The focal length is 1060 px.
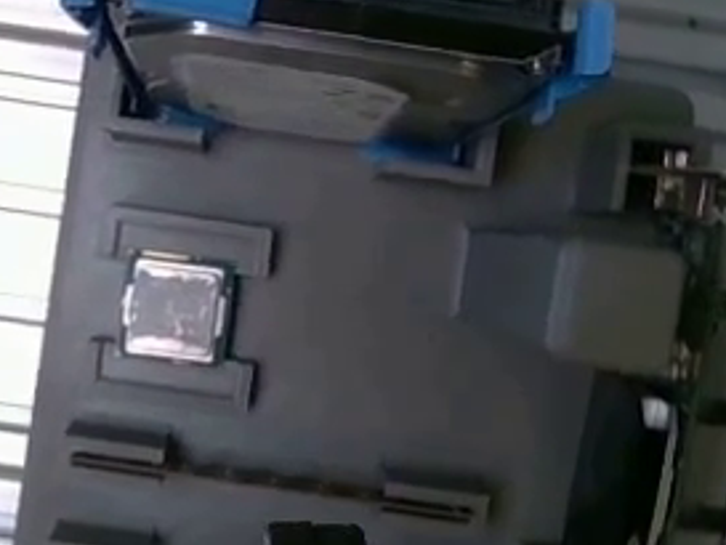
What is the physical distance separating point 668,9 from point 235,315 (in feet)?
0.626

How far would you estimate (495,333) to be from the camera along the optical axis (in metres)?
0.379

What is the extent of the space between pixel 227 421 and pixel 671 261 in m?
0.179

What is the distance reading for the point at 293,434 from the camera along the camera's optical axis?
372 mm

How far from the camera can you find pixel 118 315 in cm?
35.9

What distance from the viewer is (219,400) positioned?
363 millimetres

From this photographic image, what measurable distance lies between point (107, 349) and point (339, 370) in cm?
8.1

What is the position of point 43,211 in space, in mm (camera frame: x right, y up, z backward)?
(-114, 22, -366)

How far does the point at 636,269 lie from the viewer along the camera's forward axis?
24.3cm

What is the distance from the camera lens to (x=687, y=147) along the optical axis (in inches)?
13.64

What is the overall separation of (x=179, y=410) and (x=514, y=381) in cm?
11.8

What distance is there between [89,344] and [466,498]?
138 mm

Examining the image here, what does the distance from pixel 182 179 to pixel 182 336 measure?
0.179ft

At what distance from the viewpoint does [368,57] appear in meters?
0.229

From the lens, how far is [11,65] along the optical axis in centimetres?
36.2

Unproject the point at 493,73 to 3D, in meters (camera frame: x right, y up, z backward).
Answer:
(0.028, 0.044, -0.236)

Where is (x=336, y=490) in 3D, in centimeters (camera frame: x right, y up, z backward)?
(-1.0, -7.6, -37.1)

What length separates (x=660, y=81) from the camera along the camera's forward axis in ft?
1.281
